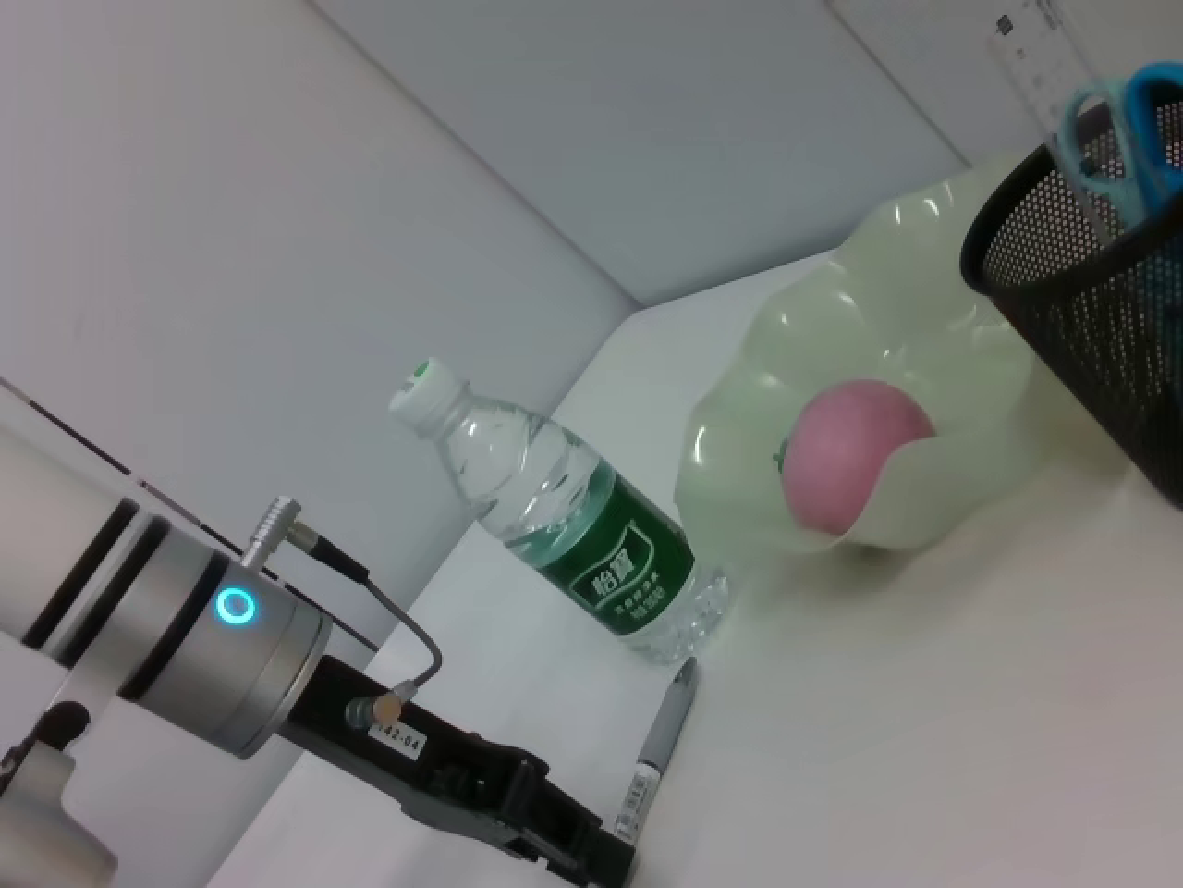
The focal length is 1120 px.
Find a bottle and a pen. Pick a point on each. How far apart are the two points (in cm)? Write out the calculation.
Bottle: at (536, 485), depth ≈ 48.7 cm
Pen: at (655, 757), depth ≈ 47.1 cm
Gap in the image plane ≈ 12.4 cm
Depth gap = 48.7 - 47.1 = 1.6 cm
Distance = √(gap in the image plane² + depth gap²) = √(12.4² + 1.6²) = 12.5 cm
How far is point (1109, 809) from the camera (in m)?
0.303
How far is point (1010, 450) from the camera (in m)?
0.402
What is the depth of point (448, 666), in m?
0.747
